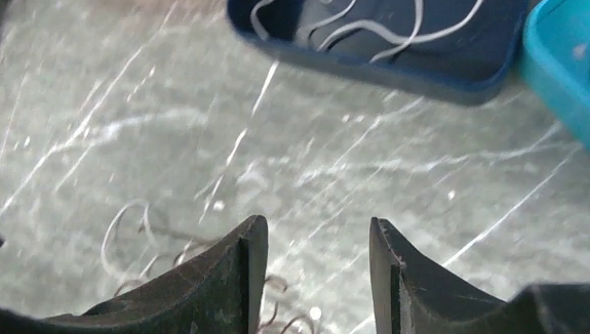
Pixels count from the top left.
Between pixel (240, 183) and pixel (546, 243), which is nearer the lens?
Pixel (546, 243).

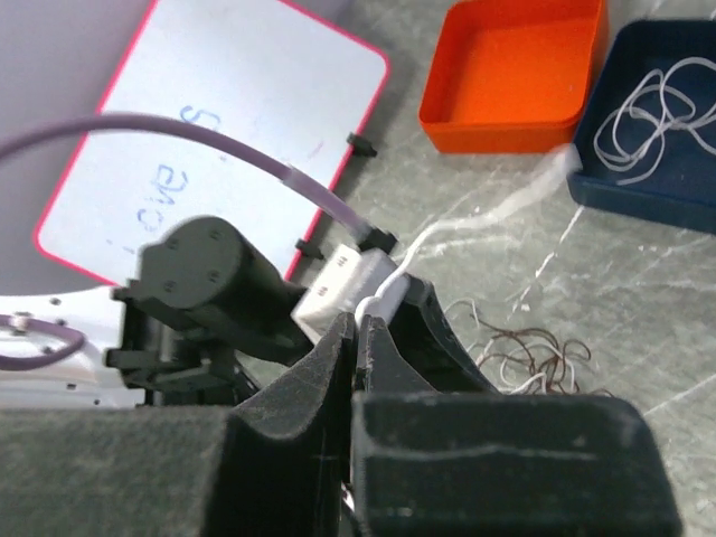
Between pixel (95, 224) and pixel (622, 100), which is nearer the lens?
Pixel (622, 100).

